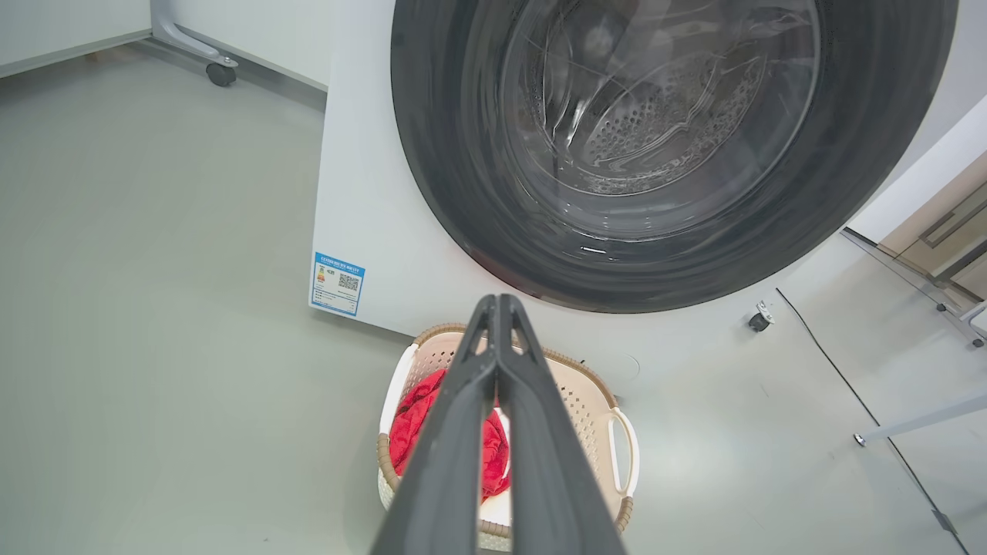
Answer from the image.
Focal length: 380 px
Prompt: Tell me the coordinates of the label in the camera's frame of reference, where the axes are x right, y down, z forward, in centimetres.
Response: (-22.3, -2.7, 53.5)

